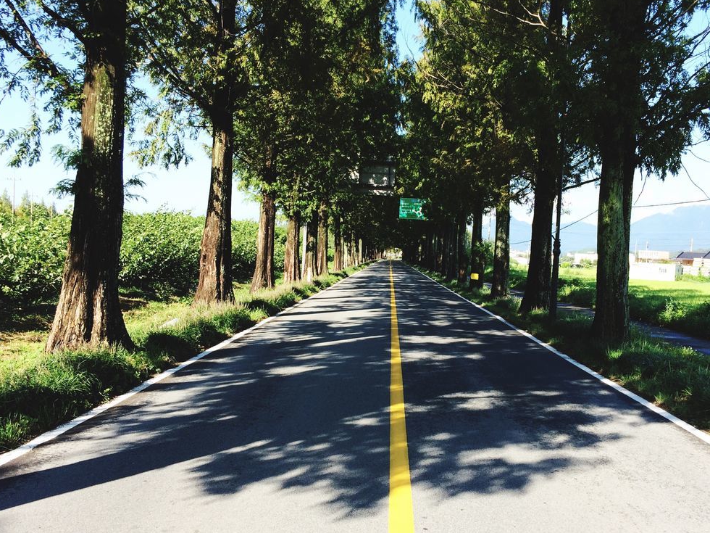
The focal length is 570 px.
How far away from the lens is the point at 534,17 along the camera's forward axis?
1359cm

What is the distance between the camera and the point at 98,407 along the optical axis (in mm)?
6366

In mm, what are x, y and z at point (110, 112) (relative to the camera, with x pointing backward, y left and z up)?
(-8688, 3533, 2239)

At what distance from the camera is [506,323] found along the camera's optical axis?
15.4 metres

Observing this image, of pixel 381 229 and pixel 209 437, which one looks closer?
pixel 209 437

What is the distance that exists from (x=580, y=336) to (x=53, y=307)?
41.7 feet

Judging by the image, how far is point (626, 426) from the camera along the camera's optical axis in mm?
5627

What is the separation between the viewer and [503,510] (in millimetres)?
3624

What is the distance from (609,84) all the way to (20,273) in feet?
41.0

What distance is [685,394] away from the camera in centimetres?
664

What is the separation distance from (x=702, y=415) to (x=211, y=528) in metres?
5.28

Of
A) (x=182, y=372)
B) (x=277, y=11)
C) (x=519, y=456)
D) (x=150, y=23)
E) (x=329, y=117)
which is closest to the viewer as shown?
(x=519, y=456)

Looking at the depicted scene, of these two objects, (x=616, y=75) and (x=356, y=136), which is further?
(x=356, y=136)

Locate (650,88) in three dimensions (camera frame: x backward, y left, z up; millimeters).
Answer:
(-9862, -5229, 3157)

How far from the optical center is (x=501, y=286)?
22.6m

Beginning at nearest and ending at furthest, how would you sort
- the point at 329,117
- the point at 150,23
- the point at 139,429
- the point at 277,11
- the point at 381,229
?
1. the point at 139,429
2. the point at 150,23
3. the point at 277,11
4. the point at 329,117
5. the point at 381,229

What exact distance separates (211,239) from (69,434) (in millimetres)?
10020

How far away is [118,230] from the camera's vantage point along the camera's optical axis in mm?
8924

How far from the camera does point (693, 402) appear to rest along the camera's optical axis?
6.30 metres

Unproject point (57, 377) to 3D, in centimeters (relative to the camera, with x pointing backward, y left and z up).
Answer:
(-645, 320, -120)

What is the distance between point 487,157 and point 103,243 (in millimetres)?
11949

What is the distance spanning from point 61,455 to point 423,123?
2060cm

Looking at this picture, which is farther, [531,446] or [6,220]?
[6,220]
